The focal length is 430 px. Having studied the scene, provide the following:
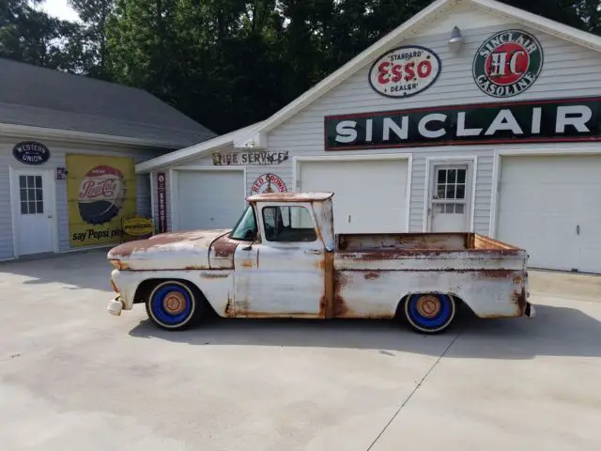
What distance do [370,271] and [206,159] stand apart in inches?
335

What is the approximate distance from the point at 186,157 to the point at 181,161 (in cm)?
28

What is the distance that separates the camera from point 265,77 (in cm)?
2628

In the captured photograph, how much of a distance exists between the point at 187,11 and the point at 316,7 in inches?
320

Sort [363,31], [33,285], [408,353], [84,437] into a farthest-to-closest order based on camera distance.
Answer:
[363,31] > [33,285] > [408,353] > [84,437]

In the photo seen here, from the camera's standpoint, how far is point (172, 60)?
24016mm

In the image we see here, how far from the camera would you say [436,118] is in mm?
9531

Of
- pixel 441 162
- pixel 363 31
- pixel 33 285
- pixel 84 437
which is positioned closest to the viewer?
pixel 84 437

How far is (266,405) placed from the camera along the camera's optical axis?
3.64m

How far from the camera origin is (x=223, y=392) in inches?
152

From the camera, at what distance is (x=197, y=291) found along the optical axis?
18.2 ft

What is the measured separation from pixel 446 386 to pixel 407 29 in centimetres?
814

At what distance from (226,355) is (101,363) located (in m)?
1.31

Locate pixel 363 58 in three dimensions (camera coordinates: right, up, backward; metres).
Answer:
(1.48, 3.90, -9.98)

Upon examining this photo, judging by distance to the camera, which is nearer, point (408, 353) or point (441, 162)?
point (408, 353)

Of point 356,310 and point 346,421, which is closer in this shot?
point 346,421

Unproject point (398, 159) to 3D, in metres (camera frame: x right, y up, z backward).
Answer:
(2.31, 1.56, -10.05)

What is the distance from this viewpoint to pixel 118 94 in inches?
661

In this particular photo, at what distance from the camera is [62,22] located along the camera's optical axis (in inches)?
1292

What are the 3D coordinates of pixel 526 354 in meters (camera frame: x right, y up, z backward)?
(2.48, -1.42, -4.69)

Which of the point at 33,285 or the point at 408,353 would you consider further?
the point at 33,285

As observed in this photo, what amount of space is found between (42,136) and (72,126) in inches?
41.2

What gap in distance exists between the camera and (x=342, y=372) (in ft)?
13.9
